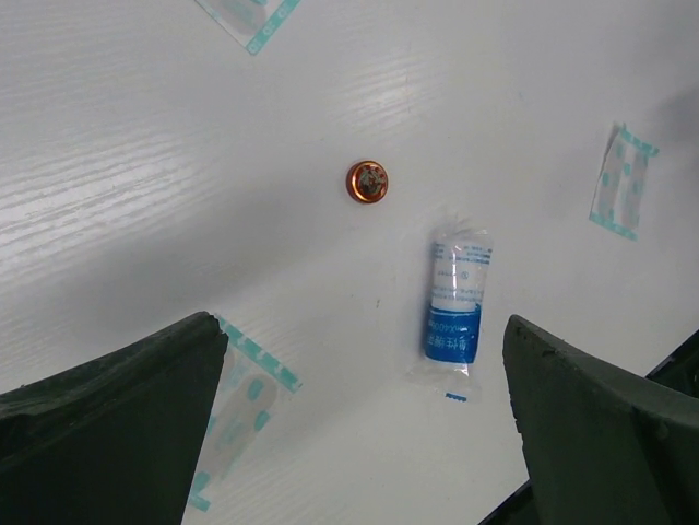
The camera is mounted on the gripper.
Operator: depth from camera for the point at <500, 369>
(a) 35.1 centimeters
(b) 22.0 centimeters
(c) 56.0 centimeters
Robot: a
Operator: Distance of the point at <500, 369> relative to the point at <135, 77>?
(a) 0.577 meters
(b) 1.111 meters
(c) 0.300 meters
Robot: c
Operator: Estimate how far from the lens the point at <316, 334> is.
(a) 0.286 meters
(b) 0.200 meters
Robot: a
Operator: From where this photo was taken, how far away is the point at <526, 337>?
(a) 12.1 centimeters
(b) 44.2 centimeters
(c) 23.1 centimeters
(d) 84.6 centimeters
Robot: a
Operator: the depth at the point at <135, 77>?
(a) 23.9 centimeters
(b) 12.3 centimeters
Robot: a
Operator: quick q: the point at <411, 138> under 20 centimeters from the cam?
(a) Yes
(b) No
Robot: b
